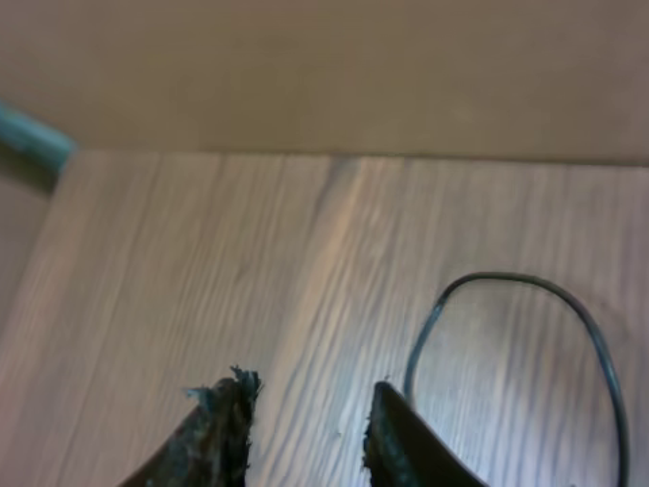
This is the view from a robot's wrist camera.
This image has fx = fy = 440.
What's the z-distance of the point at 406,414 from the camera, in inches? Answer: 3.0 inches.
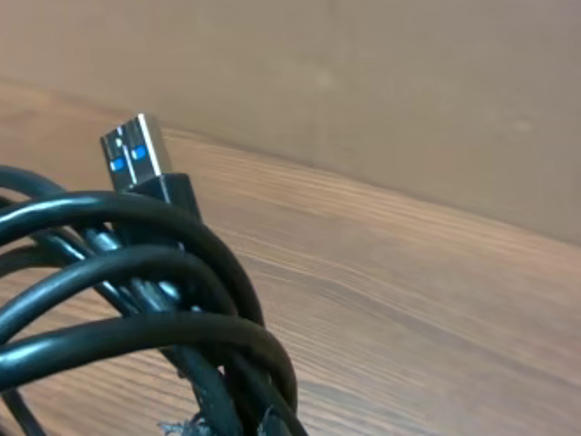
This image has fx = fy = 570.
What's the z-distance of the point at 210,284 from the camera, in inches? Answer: 4.1 inches.
